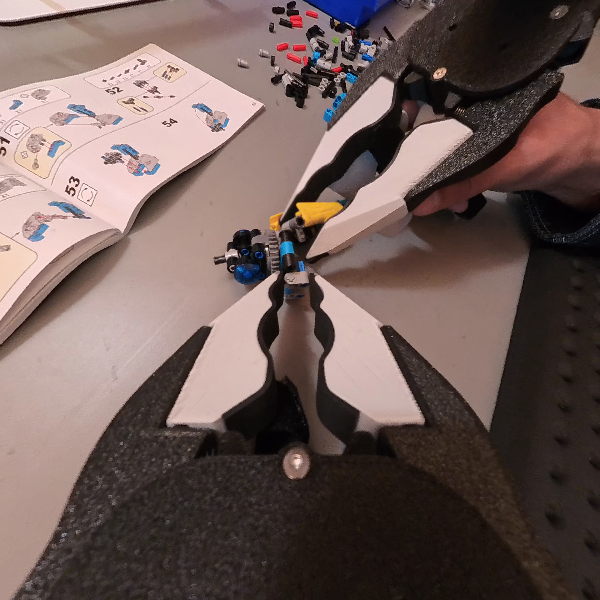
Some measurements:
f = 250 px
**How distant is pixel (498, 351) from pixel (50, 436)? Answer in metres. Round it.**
0.29 m

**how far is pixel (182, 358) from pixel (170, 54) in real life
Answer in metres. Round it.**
0.32 m

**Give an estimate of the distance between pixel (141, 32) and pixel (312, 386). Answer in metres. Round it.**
0.37 m

